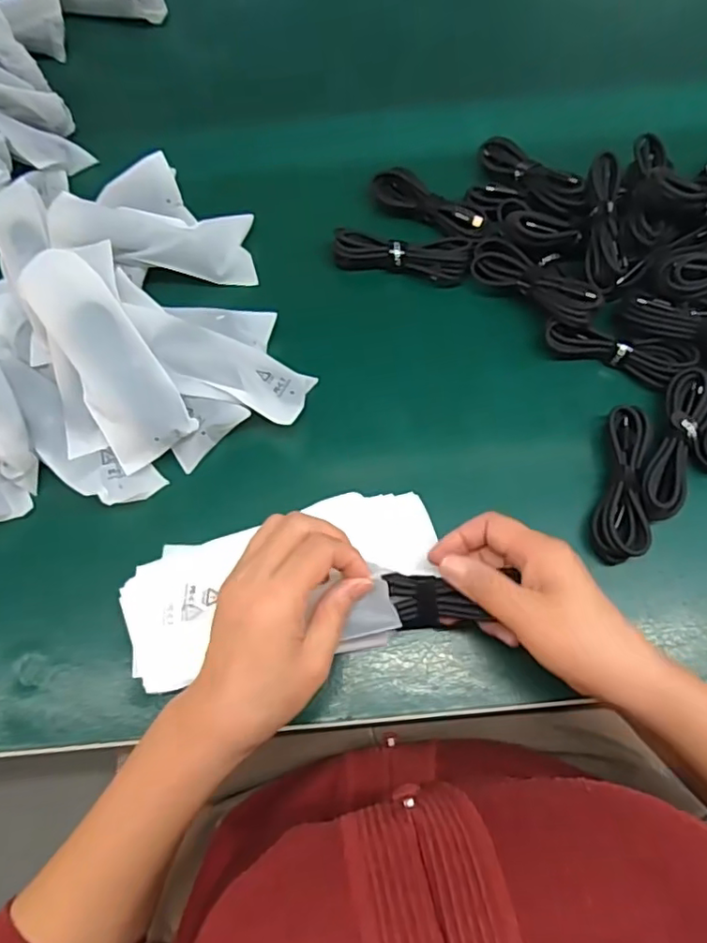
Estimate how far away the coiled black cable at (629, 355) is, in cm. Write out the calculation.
Opposite edges: (544, 339), (699, 365)
Real span ≈ 11.7 cm
Span in pixels = √((699 - 544)² + (365 - 339)²) = 157 px
Focal length ≈ 580 px
Distance = focal length · real span / span in pixels = 580 · 11.7 / 157 = 43.2 cm
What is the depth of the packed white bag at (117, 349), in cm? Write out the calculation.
Opposite edges: (37, 254), (164, 452)
Real span ≈ 16.3 cm
Span in pixels = √((164 - 37)² + (452 - 254)²) = 235 px
Distance = focal length · real span / span in pixels = 580 · 16.3 / 235 = 40.2 cm
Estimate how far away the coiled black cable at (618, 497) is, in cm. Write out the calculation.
Opposite edges: (620, 406), (620, 564)
Real span ≈ 10.7 cm
Span in pixels = 564 - 406 = 158 px
Distance = focal length · real span / span in pixels = 580 · 10.7 / 158 = 39.3 cm
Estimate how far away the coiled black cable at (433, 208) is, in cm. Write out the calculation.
Opposite edges: (373, 177), (478, 238)
Real span ≈ 10.2 cm
Span in pixels = √((478 - 373)² + (238 - 177)²) = 121 px
Distance = focal length · real span / span in pixels = 580 · 10.2 / 121 = 48.9 cm
